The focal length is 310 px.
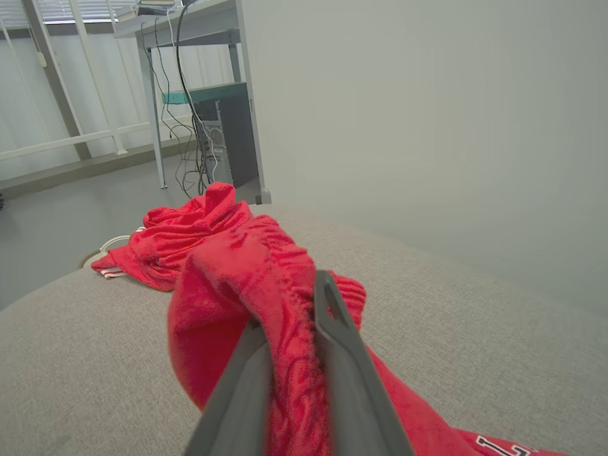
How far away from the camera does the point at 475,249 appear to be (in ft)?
1.940

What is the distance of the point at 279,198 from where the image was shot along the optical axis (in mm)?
948

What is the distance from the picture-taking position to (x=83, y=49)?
64.35 inches

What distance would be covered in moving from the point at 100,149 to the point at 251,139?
0.991 metres

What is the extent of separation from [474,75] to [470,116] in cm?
6.2

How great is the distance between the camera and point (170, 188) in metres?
1.694

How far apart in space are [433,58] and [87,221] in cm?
158.1

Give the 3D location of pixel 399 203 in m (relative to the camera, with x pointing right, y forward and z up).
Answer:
(0.202, 0.669, 0.052)

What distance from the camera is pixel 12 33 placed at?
1436mm

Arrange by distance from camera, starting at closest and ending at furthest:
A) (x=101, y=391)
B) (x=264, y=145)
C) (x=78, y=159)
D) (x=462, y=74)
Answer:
(x=101, y=391), (x=462, y=74), (x=264, y=145), (x=78, y=159)

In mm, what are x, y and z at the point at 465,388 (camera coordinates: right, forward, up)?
(114, 222, -113)

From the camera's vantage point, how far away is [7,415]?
0.758 ft

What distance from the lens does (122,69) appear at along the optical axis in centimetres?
182.6

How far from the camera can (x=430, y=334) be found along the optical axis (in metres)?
0.269

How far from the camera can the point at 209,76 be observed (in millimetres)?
2011

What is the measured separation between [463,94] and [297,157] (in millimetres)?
423

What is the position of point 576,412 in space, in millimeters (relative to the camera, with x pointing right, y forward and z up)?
(180, 203, -122)

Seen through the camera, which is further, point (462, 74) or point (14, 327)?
point (462, 74)

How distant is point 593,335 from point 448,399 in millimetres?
164

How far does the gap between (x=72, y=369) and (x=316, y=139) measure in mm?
644

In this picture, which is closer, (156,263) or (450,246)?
(156,263)

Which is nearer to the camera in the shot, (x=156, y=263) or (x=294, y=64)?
(x=156, y=263)

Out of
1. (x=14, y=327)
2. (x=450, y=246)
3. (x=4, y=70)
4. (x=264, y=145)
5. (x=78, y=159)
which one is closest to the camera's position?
(x=14, y=327)
